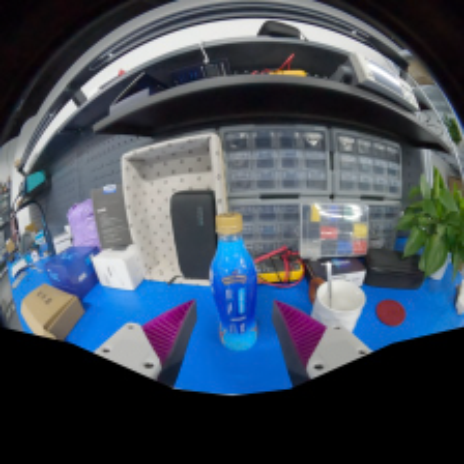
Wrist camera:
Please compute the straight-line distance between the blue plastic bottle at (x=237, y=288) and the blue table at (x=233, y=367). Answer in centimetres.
15.1cm
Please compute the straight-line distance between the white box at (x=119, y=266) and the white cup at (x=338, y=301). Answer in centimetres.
50.9cm
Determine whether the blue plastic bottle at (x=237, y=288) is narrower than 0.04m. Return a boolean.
false
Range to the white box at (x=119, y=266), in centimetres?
41.4cm
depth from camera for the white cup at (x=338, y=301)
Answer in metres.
0.231m
